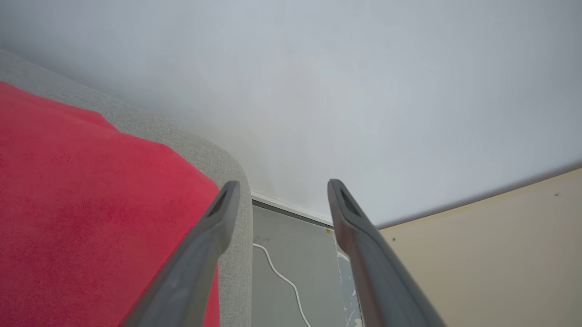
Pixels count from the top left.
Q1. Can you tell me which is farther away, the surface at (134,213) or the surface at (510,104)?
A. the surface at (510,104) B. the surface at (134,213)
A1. A

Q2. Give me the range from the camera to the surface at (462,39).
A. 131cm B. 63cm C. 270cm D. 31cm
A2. D

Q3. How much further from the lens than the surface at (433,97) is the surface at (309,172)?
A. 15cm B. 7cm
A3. A

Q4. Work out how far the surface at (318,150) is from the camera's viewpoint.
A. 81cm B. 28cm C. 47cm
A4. C

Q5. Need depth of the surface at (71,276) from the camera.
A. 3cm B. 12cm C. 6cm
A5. B

